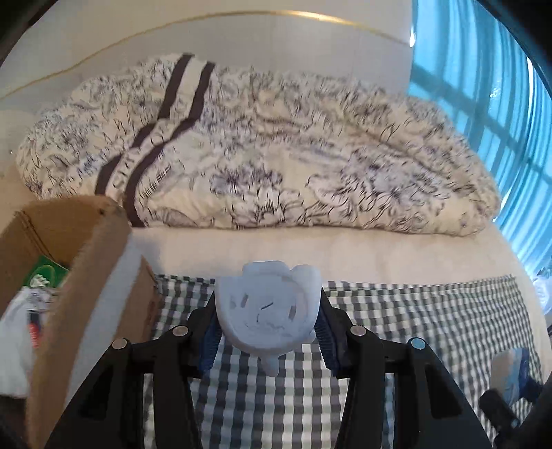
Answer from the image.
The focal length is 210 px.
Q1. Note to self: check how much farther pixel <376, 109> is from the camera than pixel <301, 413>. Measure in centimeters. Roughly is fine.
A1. Around 30cm deeper.

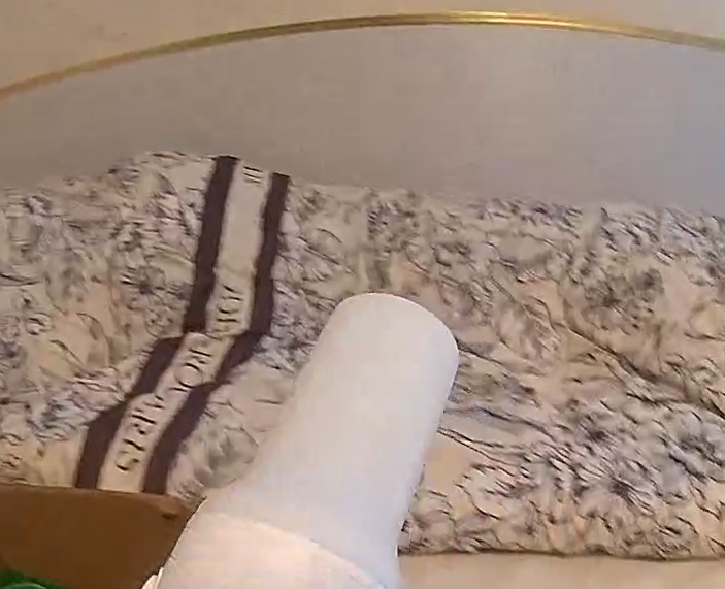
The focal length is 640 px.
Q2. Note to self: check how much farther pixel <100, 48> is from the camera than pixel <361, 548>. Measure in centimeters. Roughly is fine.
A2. Around 122cm deeper.

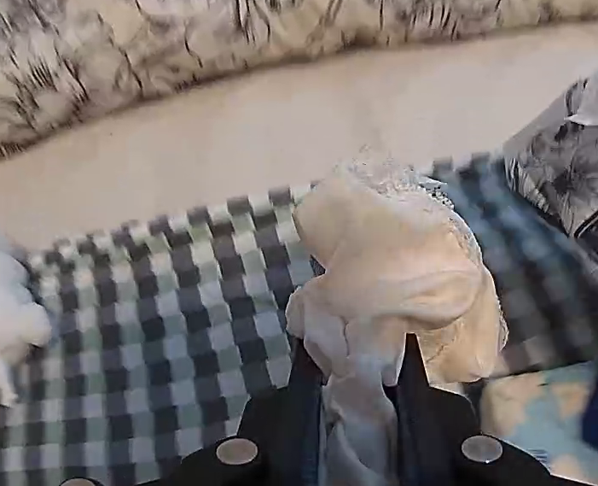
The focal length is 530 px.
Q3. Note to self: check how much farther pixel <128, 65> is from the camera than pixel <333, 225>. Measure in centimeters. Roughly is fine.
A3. Around 18cm deeper.

